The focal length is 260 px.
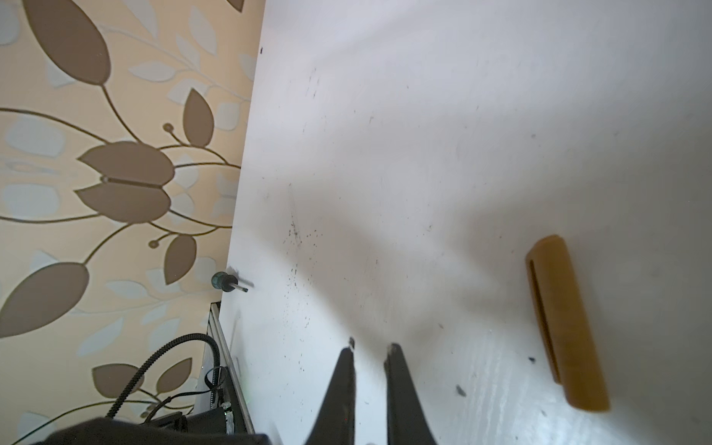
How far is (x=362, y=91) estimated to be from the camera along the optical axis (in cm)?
23.0

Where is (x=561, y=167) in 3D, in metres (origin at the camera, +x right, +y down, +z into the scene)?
(0.089, -0.022, 0.107)

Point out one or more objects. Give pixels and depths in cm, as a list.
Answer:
- teal-handled screwdriver [227,282]: 50.0 cm
- tan cap [564,322]: 9.5 cm

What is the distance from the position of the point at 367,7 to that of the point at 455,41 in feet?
0.42

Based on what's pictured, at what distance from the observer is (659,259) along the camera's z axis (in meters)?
0.08

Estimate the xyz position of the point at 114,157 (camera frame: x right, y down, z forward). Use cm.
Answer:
(-46.2, -11.8, 51.2)

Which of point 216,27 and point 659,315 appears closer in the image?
point 659,315

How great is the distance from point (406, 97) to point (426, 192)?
71 millimetres

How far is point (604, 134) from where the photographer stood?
0.314 ft

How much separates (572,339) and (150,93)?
705 mm

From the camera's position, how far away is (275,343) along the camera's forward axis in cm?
33.8

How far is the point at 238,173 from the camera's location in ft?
2.11

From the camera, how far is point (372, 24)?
8.92 inches

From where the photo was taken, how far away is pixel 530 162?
0.381 feet

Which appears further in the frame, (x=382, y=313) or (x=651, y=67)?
(x=382, y=313)

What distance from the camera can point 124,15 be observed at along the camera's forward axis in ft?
1.57

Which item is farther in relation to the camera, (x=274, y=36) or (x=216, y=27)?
(x=216, y=27)

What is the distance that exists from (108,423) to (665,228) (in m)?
0.23
